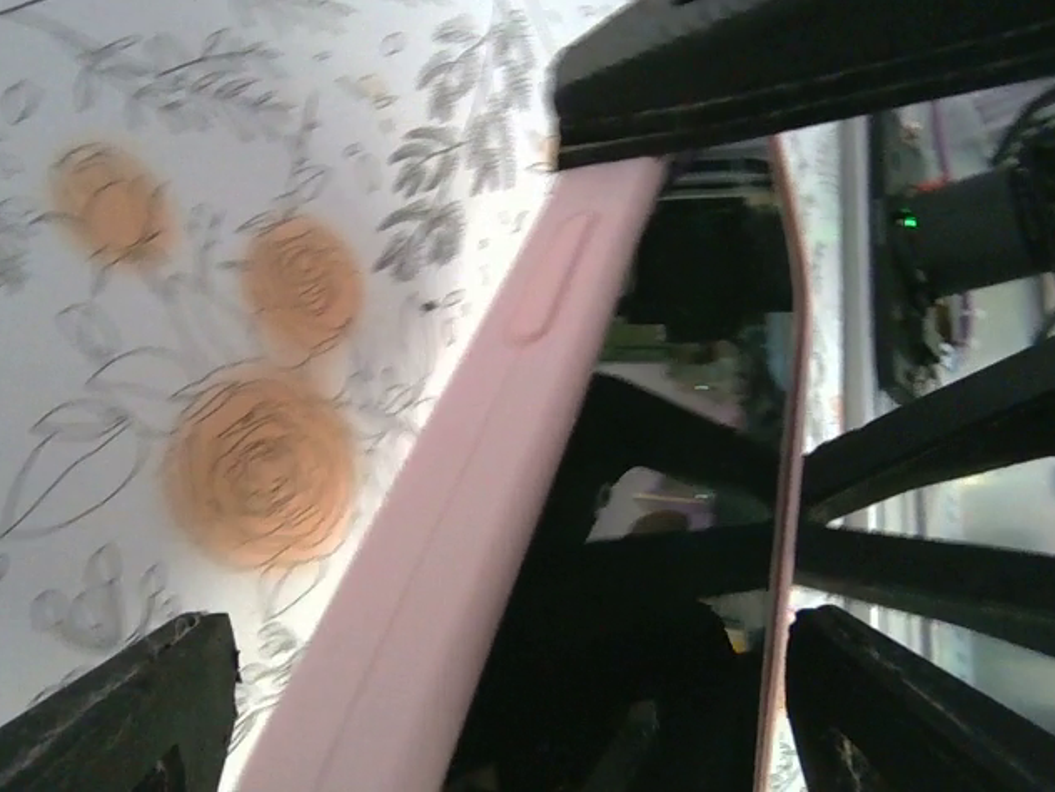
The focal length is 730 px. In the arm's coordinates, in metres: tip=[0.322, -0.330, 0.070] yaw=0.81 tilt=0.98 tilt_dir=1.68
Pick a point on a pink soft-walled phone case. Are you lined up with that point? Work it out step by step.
Pink soft-walled phone case: pixel (453, 492)
Where the gripper would land if lowered straight down: (292, 628)
Gap right in the image ≈ -0.037 m (measured parallel to the ground, though from here the point appears right of the landing spot)
Gap up in the image ≈ 0.016 m
Image right, in the arm's axes = (cos(yaw), sin(yaw)) = (cos(0.81), sin(0.81)) = (0.689, 0.724)
Image up, in the arm's axes = (-sin(yaw), cos(yaw)) = (-0.724, 0.689)
Move = gap right × image right + gap up × image up = -0.037 × (0.689, 0.724) + 0.016 × (-0.724, 0.689) = (-0.037, -0.016) m
Target = tip + move = (0.322, -0.330) + (-0.037, -0.016) = (0.285, -0.346) m
Distance to move = √((-0.037)² + (-0.016)²) = 0.040 m
Lined up (within 0.02 m)? 0.040 ≥ 0.02, so no
